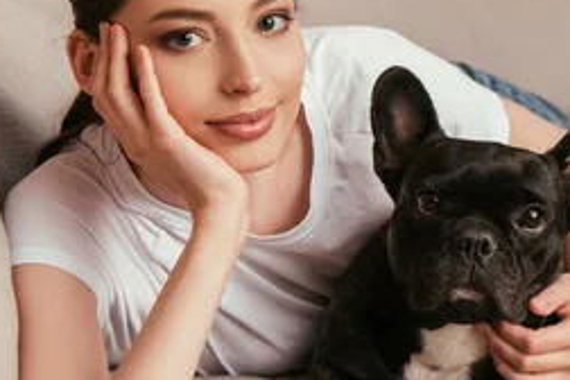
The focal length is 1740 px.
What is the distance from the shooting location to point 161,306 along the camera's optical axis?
1487mm

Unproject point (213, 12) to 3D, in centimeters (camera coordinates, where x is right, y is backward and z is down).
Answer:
(-6, -155, -16)

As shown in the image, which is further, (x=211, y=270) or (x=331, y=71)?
(x=331, y=71)

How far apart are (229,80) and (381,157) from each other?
24 cm

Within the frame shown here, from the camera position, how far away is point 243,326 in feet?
5.98

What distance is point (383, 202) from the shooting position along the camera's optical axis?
184 cm

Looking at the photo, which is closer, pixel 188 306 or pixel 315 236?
pixel 188 306

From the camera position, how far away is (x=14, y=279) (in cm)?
157

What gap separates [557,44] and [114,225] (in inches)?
58.2

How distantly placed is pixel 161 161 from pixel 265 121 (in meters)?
0.10

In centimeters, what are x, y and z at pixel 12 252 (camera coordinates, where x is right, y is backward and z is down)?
(-25, -159, 6)

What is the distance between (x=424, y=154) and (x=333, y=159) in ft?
0.52

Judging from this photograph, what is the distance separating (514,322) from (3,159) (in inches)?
21.4

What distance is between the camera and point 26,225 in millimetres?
1614

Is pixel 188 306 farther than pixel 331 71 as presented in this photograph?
No

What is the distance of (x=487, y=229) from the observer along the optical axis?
1624mm

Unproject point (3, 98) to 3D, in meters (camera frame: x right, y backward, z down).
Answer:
(-0.29, -1.78, -0.09)

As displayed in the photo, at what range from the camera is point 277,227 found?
179 cm

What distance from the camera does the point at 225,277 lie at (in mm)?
1518

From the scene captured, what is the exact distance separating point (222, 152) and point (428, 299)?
0.79ft

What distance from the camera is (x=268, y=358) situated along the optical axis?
1.84 m
